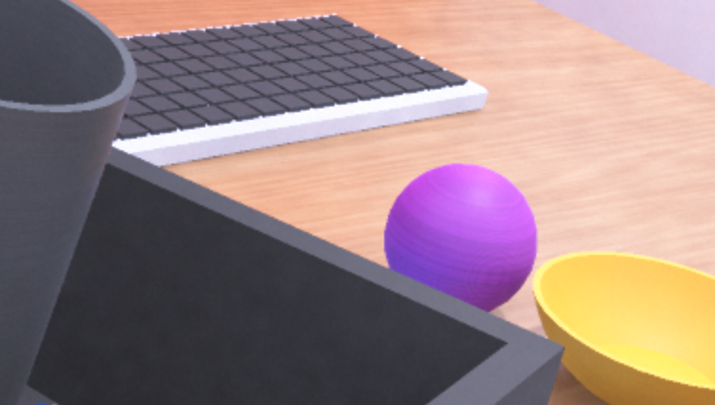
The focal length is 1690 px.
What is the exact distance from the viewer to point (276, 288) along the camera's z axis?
1.613 feet

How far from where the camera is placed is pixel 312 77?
0.943 meters

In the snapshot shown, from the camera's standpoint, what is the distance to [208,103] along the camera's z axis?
871 millimetres

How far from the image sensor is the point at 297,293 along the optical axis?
0.488 meters

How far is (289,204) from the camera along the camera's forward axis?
0.817 meters

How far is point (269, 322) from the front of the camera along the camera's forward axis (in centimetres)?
49.6

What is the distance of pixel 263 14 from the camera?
1088 millimetres

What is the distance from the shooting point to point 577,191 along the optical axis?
0.916m

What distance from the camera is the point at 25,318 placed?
42.4 centimetres
